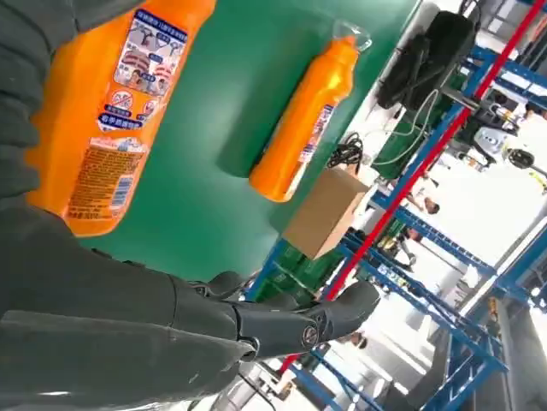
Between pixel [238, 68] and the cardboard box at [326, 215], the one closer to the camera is pixel [238, 68].
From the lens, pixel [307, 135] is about 0.581 meters away.
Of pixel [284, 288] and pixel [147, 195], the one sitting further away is pixel [284, 288].
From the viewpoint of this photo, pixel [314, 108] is 0.564 meters away.
